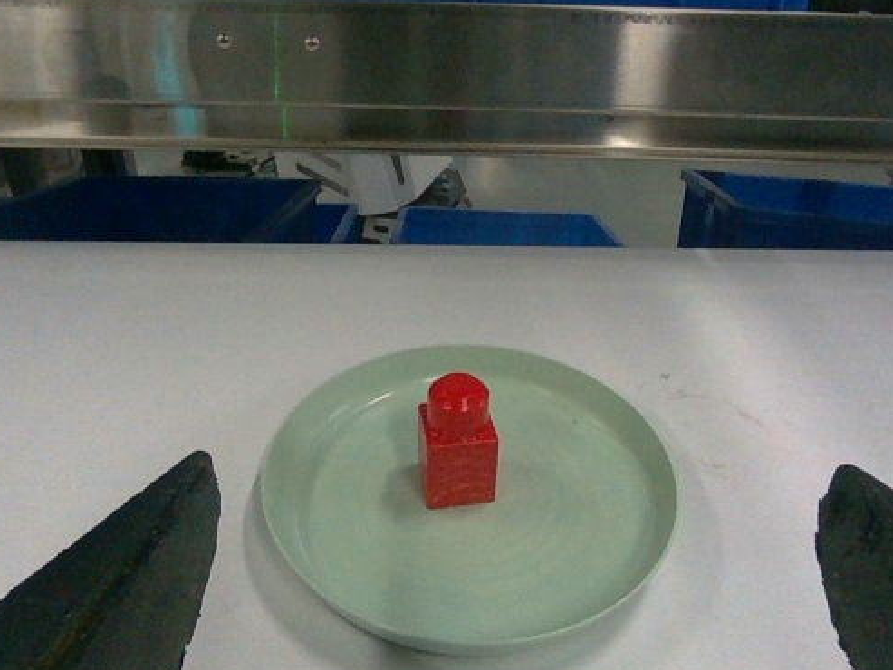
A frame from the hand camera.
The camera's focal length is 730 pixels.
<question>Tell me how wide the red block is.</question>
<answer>Approximately 0.033 m.</answer>
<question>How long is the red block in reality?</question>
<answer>Approximately 0.060 m.</answer>
